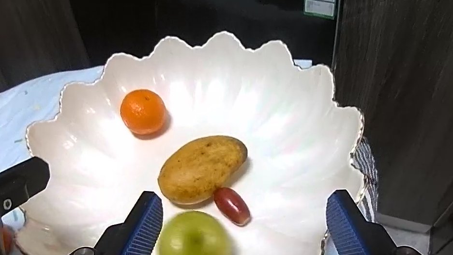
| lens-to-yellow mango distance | 21.4 cm |
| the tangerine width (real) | 4.4 cm |
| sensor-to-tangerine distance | 27.3 cm |
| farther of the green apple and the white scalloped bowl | The white scalloped bowl |
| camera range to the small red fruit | 21.2 cm |
